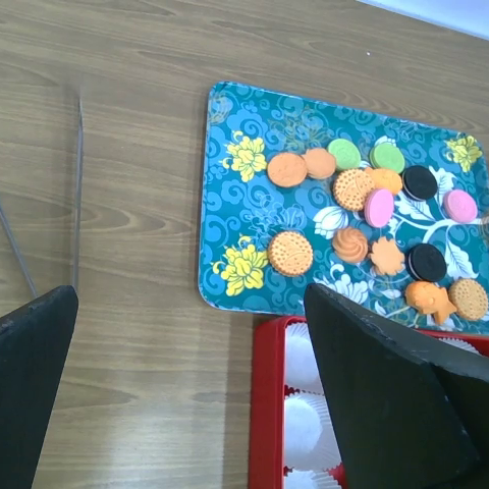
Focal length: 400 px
<question>If the arm swaps the places of the round orange cookie at column 351, row 187 and the round dotted cookie at column 468, row 294, which way does the round dotted cookie at column 468, row 294 travel in the image, right or left?</question>
<answer>left</answer>
<question>If a robot told to pick up whichever of the round orange cookie at column 351, row 187 or the round dotted cookie at column 468, row 294 is on the right grabbed the wrong one, which did it grab?</question>
<answer>the round orange cookie</answer>
<question>If your eyes travel up the frame, which of the round orange cookie at column 351, row 187 or the round dotted cookie at column 468, row 294 is the final one they meet?</question>
<answer>the round orange cookie</answer>
